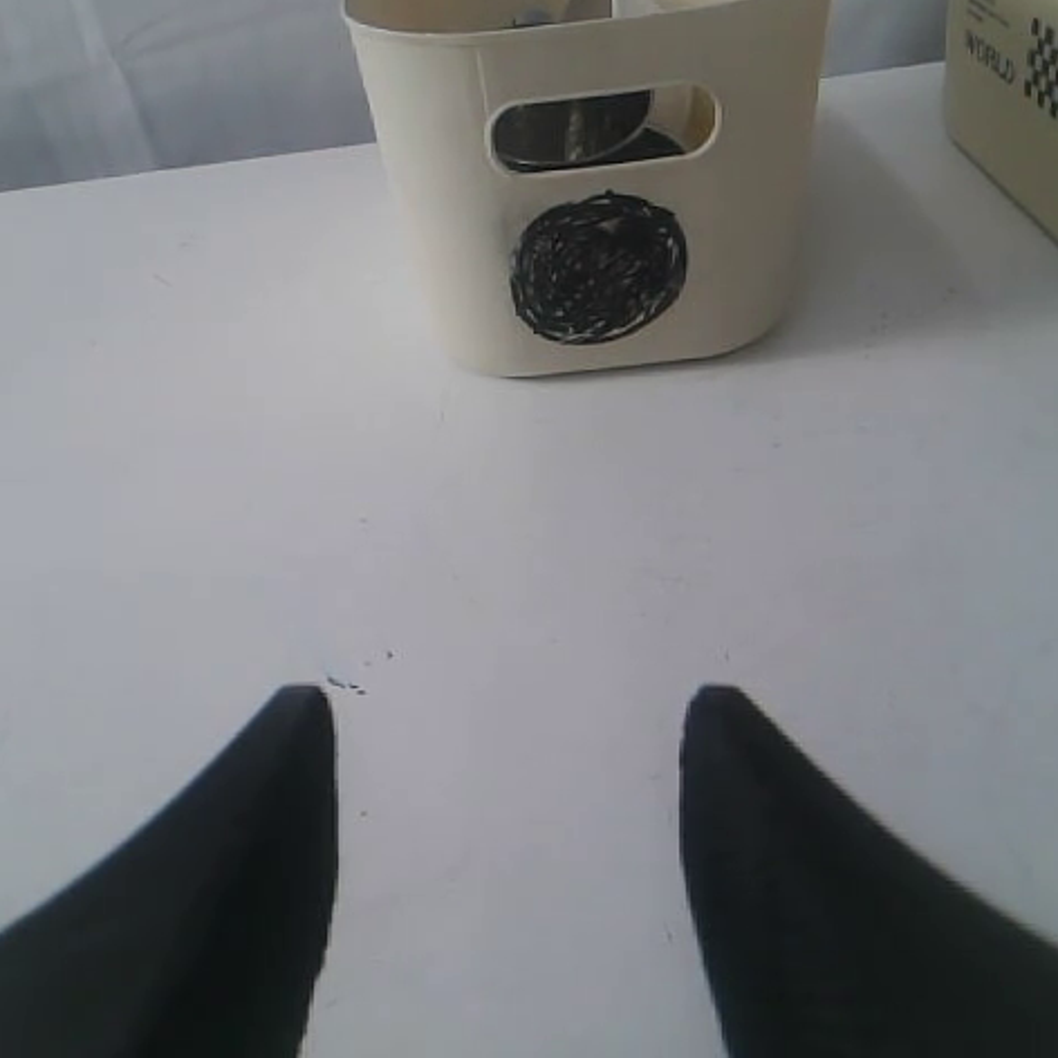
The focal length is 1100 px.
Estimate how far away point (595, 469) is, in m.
0.390
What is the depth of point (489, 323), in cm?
41.1
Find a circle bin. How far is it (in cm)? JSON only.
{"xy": [433, 252], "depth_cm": 39.4}
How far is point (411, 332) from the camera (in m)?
0.488
